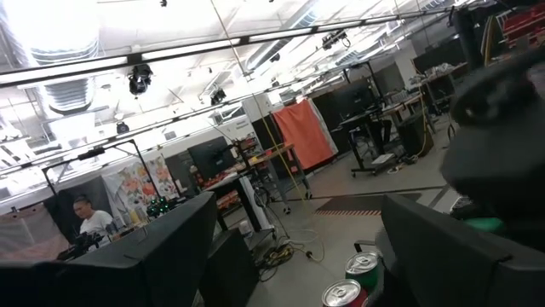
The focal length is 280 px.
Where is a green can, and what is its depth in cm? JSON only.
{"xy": [362, 269], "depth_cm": 39.0}
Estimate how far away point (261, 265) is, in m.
2.961
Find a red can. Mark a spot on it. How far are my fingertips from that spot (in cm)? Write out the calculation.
Where the fingertips would meet: pixel (300, 204), depth ≈ 11.0 cm
Red can: pixel (345, 294), depth ≈ 35.8 cm
Forward = object depth − fingertip depth = 35.8 − 11.0 = 24.8 cm
Right of the fingertips ≈ 8.2 cm
Down from the fingertips ≈ 16.2 cm
Total distance = √(forward² + right² + down²) = √(24.8² + 8.2² + 16.2²) = 30.7 cm
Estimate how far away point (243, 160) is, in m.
3.604
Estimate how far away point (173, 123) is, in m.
5.003
